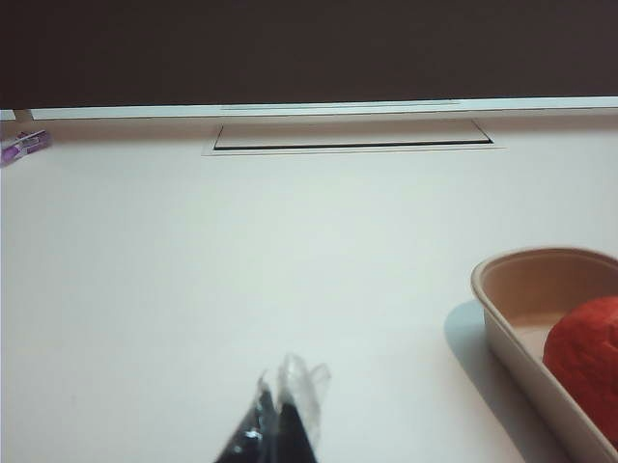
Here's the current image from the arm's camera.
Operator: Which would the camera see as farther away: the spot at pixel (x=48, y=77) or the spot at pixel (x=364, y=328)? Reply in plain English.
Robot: Looks like the spot at pixel (x=48, y=77).
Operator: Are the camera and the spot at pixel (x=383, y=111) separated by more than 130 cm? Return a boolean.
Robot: False
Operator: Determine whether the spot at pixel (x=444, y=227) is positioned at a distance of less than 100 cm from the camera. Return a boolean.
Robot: True
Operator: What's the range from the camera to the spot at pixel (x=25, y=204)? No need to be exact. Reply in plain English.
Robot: I'd estimate 47 cm.
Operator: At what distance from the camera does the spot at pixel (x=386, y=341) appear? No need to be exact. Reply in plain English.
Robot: Maybe 30 cm.
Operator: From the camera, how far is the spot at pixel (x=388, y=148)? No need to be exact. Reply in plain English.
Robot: That's 59 cm.
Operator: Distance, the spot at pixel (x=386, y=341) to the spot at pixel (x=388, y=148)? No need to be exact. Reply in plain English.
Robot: Roughly 35 cm in a straight line.
